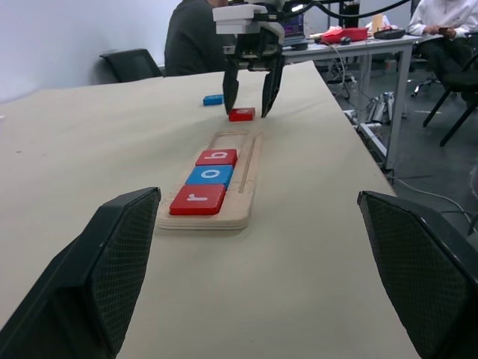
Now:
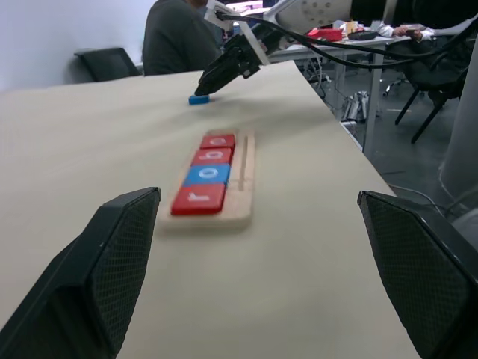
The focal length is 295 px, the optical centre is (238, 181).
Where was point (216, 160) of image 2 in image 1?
[220, 161]
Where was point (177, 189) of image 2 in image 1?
[178, 189]
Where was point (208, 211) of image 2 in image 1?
[206, 212]
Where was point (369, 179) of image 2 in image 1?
[375, 183]
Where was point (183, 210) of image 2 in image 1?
[182, 210]
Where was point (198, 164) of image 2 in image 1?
[202, 165]
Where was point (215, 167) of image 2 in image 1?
[218, 168]
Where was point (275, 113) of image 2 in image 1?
[287, 114]
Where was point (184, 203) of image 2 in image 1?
[183, 203]
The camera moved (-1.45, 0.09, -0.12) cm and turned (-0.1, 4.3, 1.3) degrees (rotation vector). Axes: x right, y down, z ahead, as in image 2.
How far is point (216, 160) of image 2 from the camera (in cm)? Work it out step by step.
Match in image 1: (220, 161)
Lens distortion: small
Corrected for the turn = (220, 161) rotated by (0.1, -4.3, -1.3) degrees = (197, 161)
Shift in x = 197 - 216 = -19 px
Pixels from centre = 197 - 238 = -41 px
Depth = (focal length × move right - pixels from centre × move ahead) / shift = (295 × (-1.45) - (-41) × (-0.12)) / (-19) = (-427.75 - 4.92) / (-19) = -432.67 / (-19) = 22.8 cm
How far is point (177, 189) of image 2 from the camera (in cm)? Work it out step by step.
Match in image 1: (178, 189)
Lens distortion: small
Corrected for the turn = (178, 189) rotated by (0.1, -4.3, -1.3) degrees = (155, 190)
Shift in x = 155 - 177 = -22 px
Pixels from centre = 155 - 238 = -83 px
Depth = (focal length × move right - pixels from centre × move ahead) / shift = (295 × (-1.45) - (-83) × (-0.12)) / (-22) = (-427.75 - 9.96) / (-22) = -437.71 / (-22) = 19.9 cm
